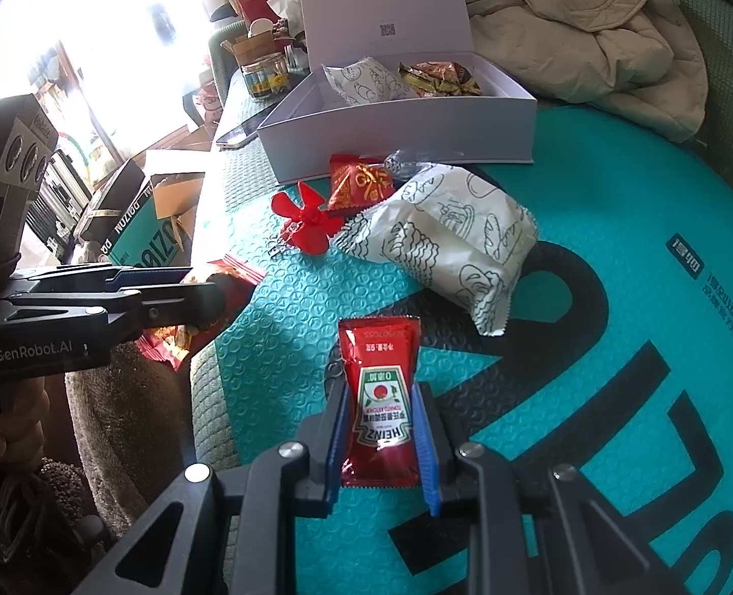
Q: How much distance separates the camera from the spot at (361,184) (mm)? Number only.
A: 198
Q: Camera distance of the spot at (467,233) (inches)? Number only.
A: 5.6
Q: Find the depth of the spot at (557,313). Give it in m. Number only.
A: 0.149
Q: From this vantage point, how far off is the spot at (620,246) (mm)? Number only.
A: 163
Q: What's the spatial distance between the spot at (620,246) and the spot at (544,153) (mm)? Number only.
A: 122
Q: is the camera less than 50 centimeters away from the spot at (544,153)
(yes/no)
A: Yes.
